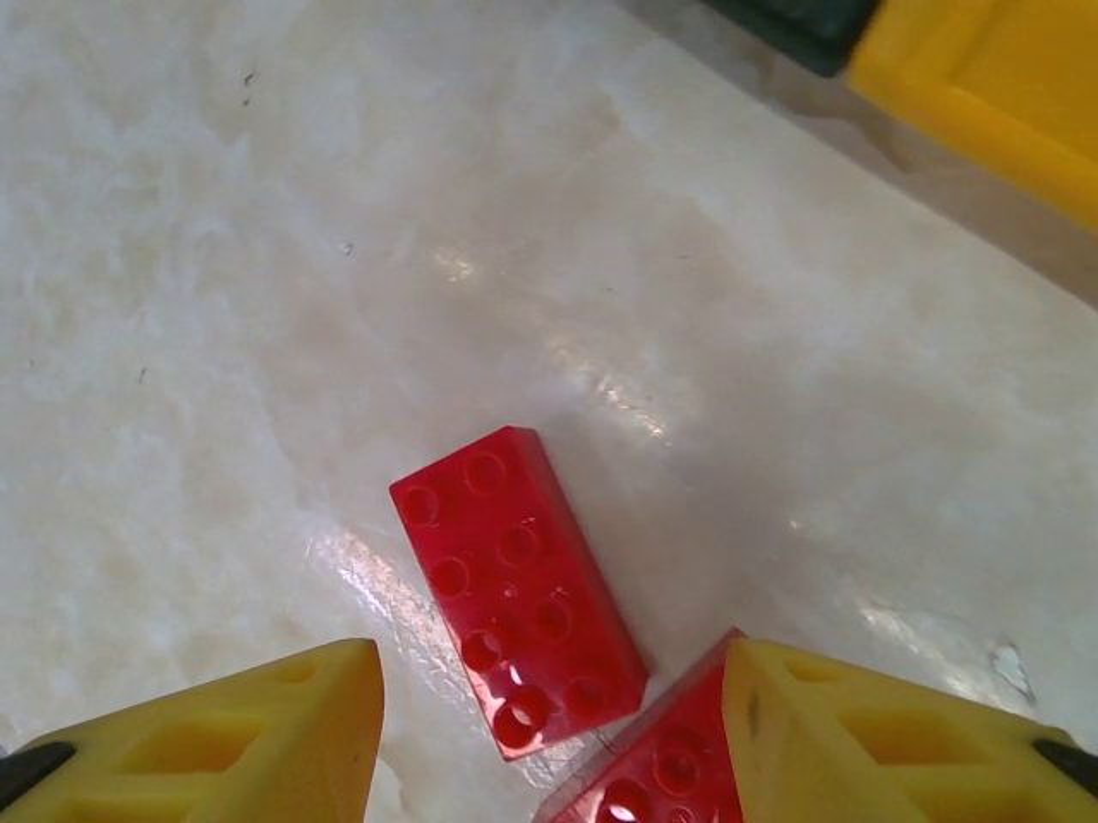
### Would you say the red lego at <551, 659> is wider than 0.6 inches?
yes

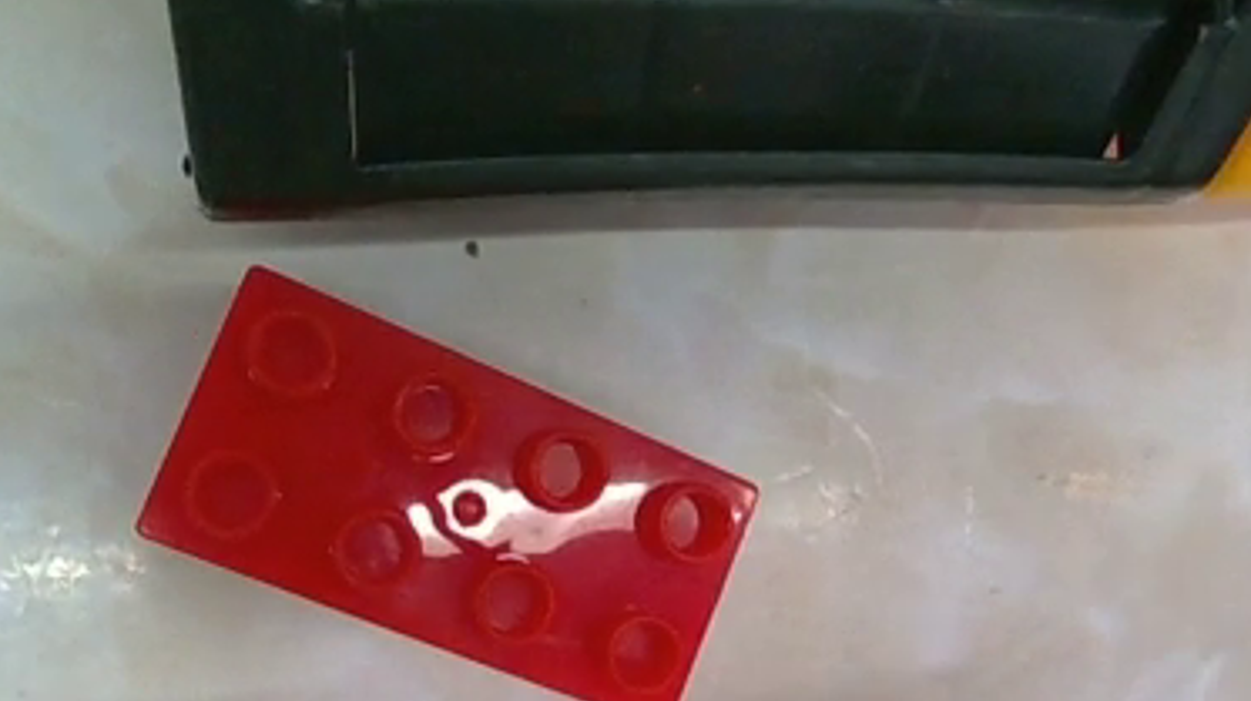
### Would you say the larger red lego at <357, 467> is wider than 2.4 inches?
no

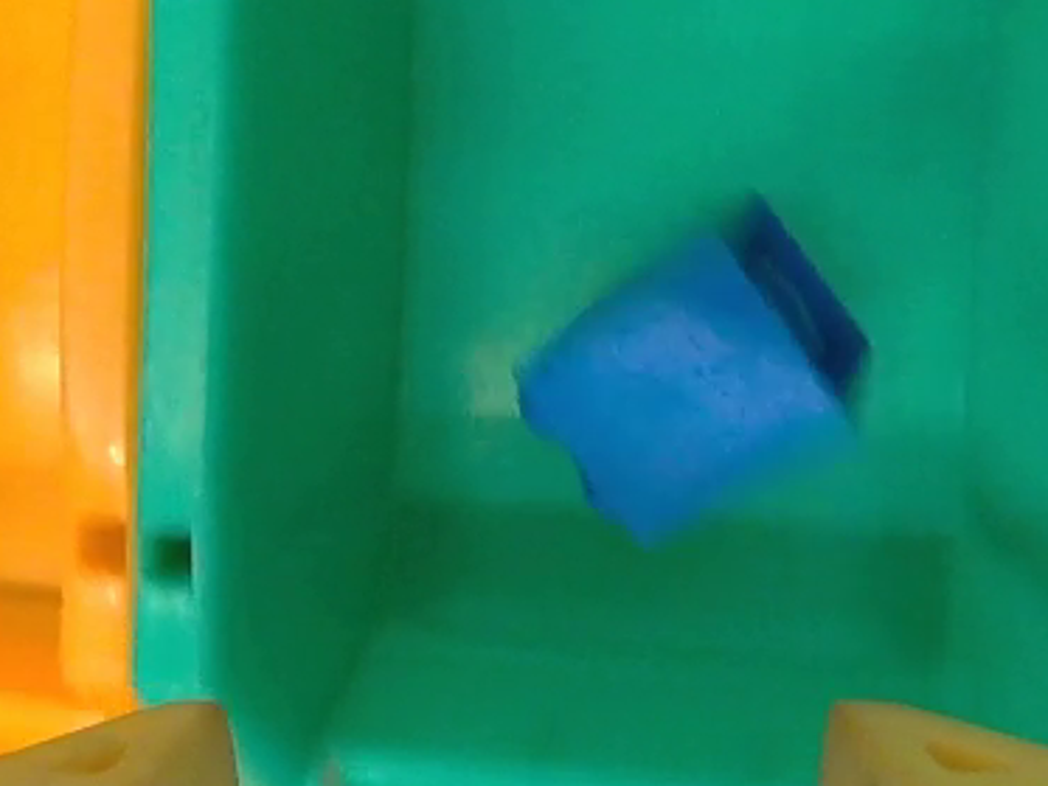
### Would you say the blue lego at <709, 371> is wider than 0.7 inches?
yes

